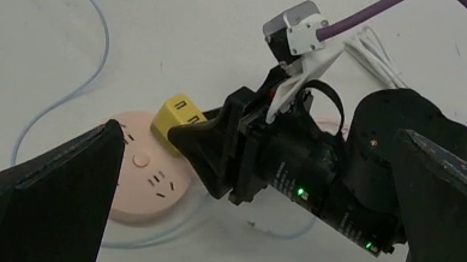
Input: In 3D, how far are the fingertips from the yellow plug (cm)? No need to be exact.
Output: The fingertips are 28 cm from the yellow plug.
